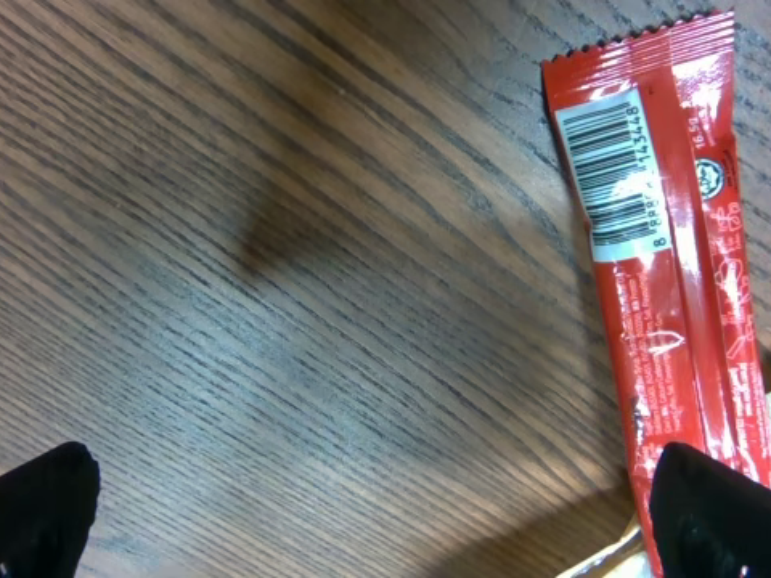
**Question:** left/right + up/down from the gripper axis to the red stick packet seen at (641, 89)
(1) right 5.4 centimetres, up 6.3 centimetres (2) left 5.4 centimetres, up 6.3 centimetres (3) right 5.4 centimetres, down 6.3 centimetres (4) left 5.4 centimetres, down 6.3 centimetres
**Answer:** 1

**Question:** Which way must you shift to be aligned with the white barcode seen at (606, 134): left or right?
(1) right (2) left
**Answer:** 1

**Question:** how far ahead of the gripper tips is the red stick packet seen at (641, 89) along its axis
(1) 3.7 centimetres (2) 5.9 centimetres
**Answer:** 1

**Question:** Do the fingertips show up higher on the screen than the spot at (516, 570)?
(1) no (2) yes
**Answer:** 2

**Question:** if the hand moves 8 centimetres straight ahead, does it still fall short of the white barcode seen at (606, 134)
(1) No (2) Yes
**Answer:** 1

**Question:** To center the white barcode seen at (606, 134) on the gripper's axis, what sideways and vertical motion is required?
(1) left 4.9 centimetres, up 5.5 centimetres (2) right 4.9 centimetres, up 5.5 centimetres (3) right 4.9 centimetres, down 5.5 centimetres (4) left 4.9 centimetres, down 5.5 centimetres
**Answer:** 2

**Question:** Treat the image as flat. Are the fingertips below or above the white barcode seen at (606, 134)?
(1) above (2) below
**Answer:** 2

